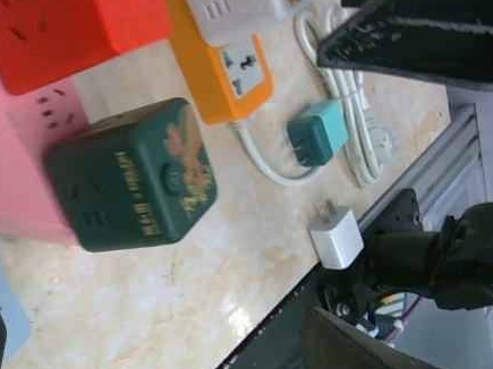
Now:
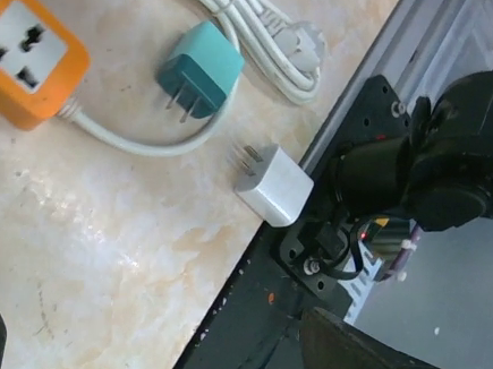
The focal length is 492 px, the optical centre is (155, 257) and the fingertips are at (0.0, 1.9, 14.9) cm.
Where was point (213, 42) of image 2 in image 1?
[336, 116]
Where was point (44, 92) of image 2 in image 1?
[243, 101]
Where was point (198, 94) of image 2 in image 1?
[316, 148]
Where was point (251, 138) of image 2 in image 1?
[328, 196]
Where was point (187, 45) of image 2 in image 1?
[318, 111]
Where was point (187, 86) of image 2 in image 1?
[311, 139]
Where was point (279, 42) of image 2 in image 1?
[371, 134]
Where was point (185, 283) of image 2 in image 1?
[261, 285]
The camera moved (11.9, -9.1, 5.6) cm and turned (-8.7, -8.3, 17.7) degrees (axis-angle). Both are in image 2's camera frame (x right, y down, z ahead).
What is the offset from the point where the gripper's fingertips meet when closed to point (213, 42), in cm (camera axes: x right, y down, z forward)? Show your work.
Match in image 1: (336, 116)
Lens distortion: small
Corrected for the turn = (336, 116) rotated by (8.7, 8.3, -17.7) degrees = (365, -48)
Disparity in x = 365 − 213 = 152 px
Pixels from centre = 365 − 155 = 210 px
Depth = (focal length × move right − pixels from centre × move ahead) ÷ disparity = (492 × 11.9 − 210 × 5.6) ÷ 152 = (5854.8 − 1176) ÷ 152 = 4678.8 ÷ 152 = 30.8 cm
Right of the camera = (x − centre x) × depth ÷ focal length = (213 − 155) × 30.8 ÷ 492 = 3.6 cm
Down from the camera = (y − centre y) × depth ÷ focal length = (42 − 257) × 30.8 ÷ 492 = -13.5 cm
Offset = (right, down, depth) − fingertips = (3.6, -13.5, 30.8) − (0.0, 1.9, 14.9) = (3.6, -15.4, 15.9) cm
Between the fingers? no
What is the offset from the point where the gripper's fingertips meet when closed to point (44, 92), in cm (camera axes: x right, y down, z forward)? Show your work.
Match in image 1: (243, 101)
Lens distortion: small
Corrected for the turn = (243, 101) rotated by (8.7, 8.3, -17.7) degrees = (257, -25)
Disparity in x = 257 − 44 = 213 px
Pixels from centre = 257 − 155 = 102 px
Depth = (focal length × move right − pixels from centre × move ahead) ÷ disparity = (492 × 11.9 − 102 × 5.6) ÷ 213 = (5854.8 − 571.2) ÷ 213 = 5283.6 ÷ 213 = 24.8 cm
Right of the camera = (x − centre x) × depth ÷ focal length = (44 − 155) × 24.8 ÷ 492 = -5.6 cm
Down from the camera = (y − centre y) × depth ÷ focal length = (92 − 257) × 24.8 ÷ 492 = -8.3 cm
Offset = (right, down, depth) − fingertips = (-5.6, -8.3, 24.8) − (0.0, 1.9, 14.9) = (-5.6, -10.2, 9.9) cm
Between the fingers? no
